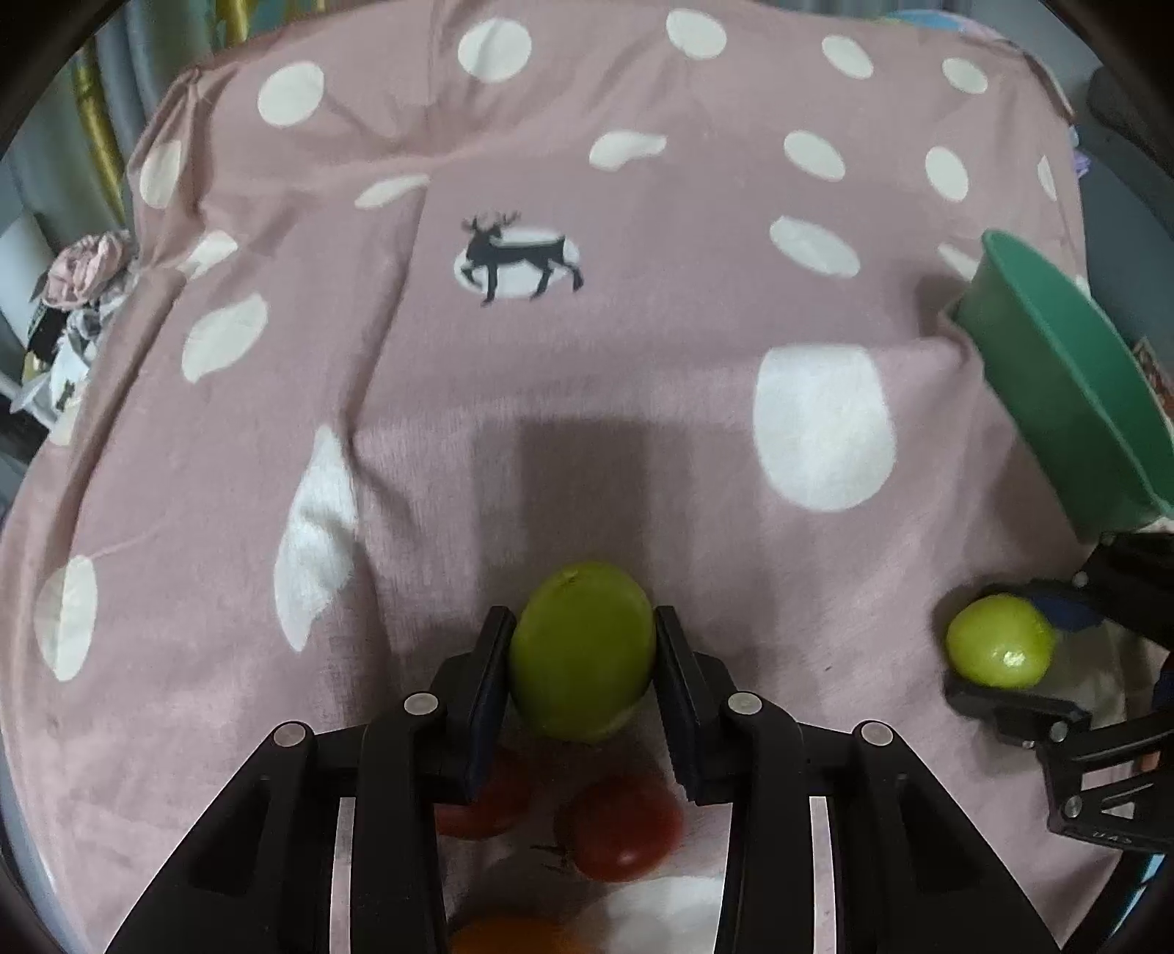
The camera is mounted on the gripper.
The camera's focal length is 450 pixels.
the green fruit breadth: 3.4 centimeters
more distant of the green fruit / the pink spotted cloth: the pink spotted cloth
